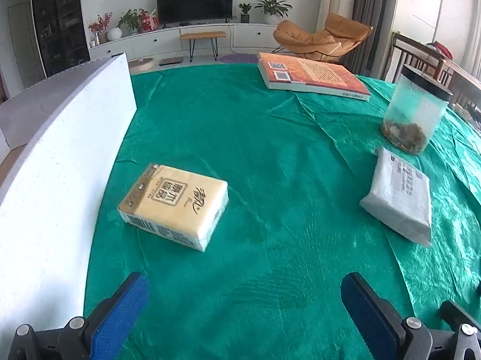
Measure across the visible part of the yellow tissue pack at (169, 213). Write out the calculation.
True span ≈ 5.6 cm
Edges: (160, 237), (185, 171)
Span in the image = √((185 − 160)² + (237 − 171)²) = 71 px
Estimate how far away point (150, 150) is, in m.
0.24
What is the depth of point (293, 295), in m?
0.15
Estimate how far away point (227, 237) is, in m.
0.17
